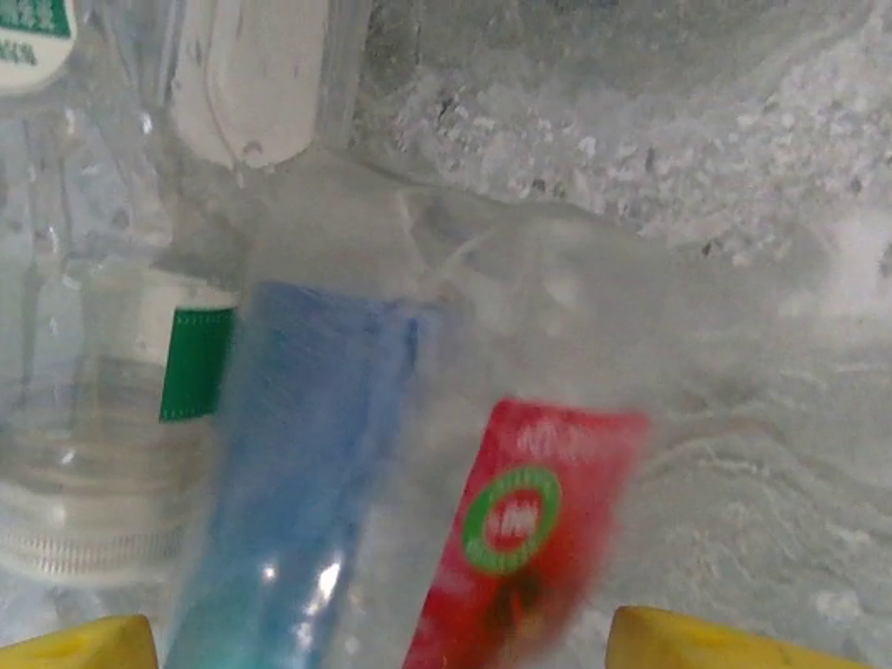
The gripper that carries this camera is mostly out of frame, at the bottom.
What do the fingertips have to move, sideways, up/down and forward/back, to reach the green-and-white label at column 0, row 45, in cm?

4.4 left, 7.7 up, 1.5 forward

